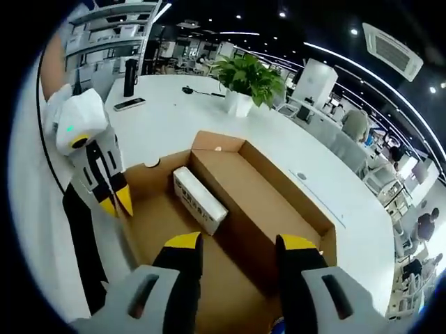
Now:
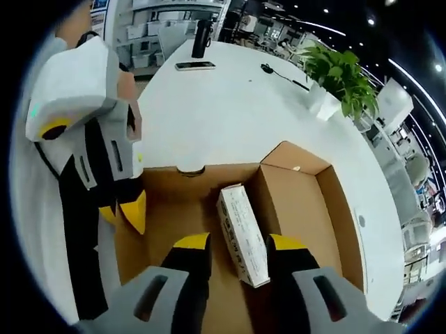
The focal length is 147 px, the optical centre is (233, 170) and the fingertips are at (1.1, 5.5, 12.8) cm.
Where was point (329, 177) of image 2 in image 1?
[249, 150]
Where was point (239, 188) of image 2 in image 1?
[184, 168]
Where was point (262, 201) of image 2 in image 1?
[204, 175]
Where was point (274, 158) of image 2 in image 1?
[199, 144]
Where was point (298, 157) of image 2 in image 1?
[216, 140]
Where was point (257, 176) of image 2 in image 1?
[192, 158]
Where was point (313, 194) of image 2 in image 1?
[243, 165]
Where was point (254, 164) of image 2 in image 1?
[188, 150]
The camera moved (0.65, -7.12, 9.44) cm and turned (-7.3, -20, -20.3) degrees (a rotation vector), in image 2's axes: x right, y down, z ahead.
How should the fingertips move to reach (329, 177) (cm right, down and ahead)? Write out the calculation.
In image 1: (249, 150)
Lens distortion: too large to triangulate
Depth by eye ~ 22.2 cm
Right of the camera ~ 17.1 cm
Down from the camera ~ 1.3 cm
From the fingertips = (right, down, depth) - fingertips = (17.1, 1.3, 22.2) - (1.1, 5.5, 12.8) = (16.0, -4.2, 9.4) cm
If I closed now, would that point be between the fingertips? no
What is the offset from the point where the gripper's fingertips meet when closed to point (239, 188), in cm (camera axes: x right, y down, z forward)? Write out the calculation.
In image 1: (184, 168)
Lens distortion: small
Without the rotation = (184, 168) rotated by (7.3, 20, 20.3) degrees = (243, 142)
Parallax in y = 142 - 188 = -46 px
Pixels from centre = 142 - 170 = -28 px
Depth = (focal length * move down - pixels from centre * move ahead) / parallax = (147 * (-7.12) - (-28) * 9.44) / (-46) = (-1046.64 - (-264.32)) / (-46) = -782.32 / (-46) = 17.0 cm
Right of the camera = (x - centre x) * depth / focal length = (239 - 233) * 17.0 / 147 = 0.7 cm
Down from the camera = (y - centre y) * depth / focal length = (188 - 170) * 17.0 / 147 = 2.1 cm
From the fingertips = (right, down, depth) - fingertips = (0.7, 2.1, 17.0) - (1.1, 5.5, 12.8) = (-0.4, -3.4, 4.2) cm
If I closed now, would that point be between the fingertips? no
